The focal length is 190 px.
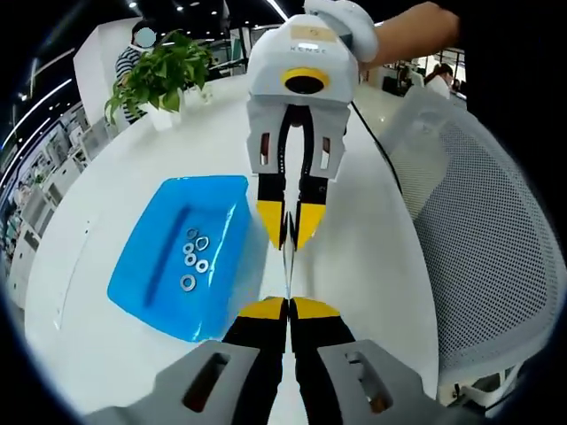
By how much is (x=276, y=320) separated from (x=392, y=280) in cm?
13.8

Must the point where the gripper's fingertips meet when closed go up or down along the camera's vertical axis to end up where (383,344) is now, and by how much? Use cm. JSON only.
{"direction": "down", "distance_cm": 6.0}

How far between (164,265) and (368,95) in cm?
455.1

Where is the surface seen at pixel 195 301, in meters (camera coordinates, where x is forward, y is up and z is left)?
(0.156, -0.088, 0.092)

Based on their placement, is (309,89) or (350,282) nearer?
(309,89)

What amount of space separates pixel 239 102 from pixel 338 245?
2.071 ft

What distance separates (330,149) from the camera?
5.62 inches

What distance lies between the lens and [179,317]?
0.14 meters

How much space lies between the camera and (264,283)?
0.17m

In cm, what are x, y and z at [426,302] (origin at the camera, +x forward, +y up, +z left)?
(13.8, -9.3, -14.6)

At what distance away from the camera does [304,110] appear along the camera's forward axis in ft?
0.46

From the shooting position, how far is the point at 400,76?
10.394 feet

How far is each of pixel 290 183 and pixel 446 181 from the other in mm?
235

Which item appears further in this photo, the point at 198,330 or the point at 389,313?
the point at 389,313

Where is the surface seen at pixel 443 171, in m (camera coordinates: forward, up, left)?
(0.202, 0.063, -0.234)

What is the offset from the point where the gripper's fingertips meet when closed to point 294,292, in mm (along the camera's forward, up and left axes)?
(48, -16, -4)

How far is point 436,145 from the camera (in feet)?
0.71

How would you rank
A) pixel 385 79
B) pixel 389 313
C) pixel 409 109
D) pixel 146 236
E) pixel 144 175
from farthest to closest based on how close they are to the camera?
pixel 385 79, pixel 144 175, pixel 409 109, pixel 146 236, pixel 389 313

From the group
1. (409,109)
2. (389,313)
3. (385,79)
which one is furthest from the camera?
(385,79)

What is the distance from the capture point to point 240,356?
49 millimetres

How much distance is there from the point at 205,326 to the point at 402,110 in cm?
43.7

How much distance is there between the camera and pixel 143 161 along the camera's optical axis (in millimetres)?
368

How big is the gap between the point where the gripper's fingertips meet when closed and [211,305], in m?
0.06

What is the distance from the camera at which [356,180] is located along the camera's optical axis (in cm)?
26.3

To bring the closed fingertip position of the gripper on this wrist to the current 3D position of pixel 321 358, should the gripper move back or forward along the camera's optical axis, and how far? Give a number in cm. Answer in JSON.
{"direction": "back", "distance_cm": 6.7}

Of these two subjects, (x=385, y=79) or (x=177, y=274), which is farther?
(x=385, y=79)

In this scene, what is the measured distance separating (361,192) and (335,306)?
0.522 ft
